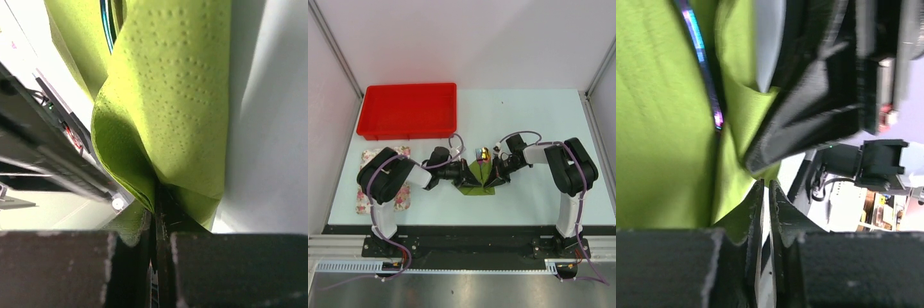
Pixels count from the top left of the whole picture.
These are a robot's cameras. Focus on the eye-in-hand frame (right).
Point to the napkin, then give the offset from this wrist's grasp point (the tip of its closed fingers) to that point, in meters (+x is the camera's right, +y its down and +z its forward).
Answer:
(631, 115), offset (-0.048, -0.033, -0.058)

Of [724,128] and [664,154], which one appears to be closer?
[664,154]

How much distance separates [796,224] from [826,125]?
102mm

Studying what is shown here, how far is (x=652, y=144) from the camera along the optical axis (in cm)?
10.3

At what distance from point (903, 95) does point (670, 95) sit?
0.427 feet

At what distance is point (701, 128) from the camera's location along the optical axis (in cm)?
13.0

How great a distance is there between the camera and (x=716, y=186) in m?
0.152

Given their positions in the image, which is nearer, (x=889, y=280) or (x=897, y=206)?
(x=889, y=280)

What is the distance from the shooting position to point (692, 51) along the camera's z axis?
11.2cm

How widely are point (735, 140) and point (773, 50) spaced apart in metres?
0.084

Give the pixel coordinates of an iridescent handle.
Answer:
(705, 72)

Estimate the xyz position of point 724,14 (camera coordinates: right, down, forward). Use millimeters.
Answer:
(-21, -64, 115)

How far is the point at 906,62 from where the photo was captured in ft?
0.447

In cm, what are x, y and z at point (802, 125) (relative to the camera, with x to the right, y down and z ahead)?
(2.1, -1.8, 16.1)

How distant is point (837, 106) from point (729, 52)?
72 mm

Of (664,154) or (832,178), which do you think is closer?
(664,154)

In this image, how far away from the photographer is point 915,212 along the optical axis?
104.0 cm

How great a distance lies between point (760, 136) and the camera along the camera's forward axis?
0.152 metres

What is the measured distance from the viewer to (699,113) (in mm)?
126
